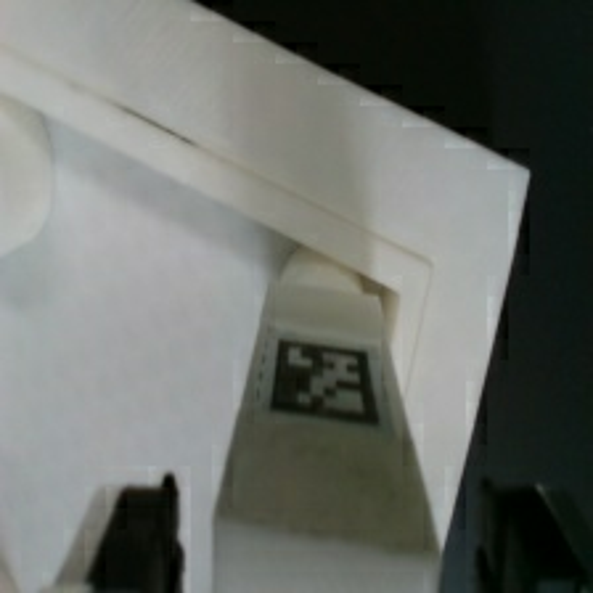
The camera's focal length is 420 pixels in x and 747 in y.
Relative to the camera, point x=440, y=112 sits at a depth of 14 centimeters.
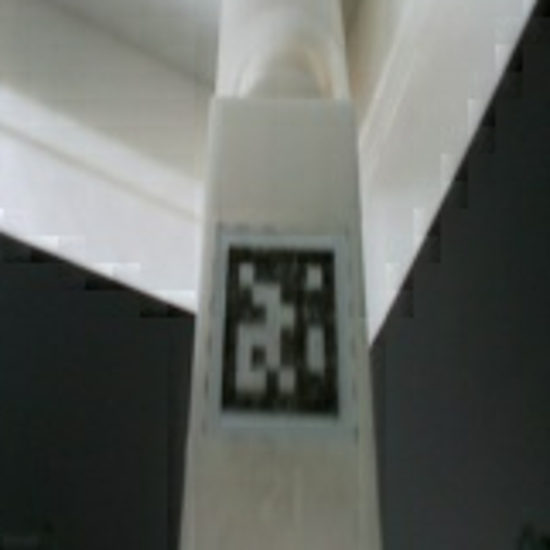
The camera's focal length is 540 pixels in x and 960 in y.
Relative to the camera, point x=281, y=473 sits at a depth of 9 centimeters.
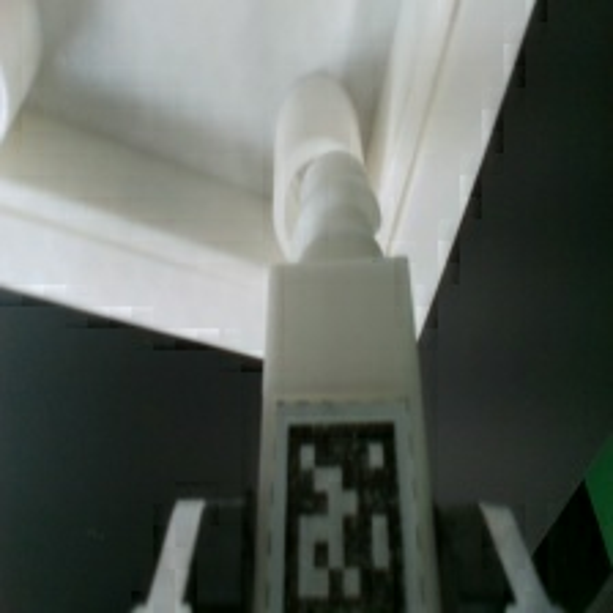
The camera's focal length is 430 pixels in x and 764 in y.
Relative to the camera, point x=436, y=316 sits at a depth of 21 centimeters.
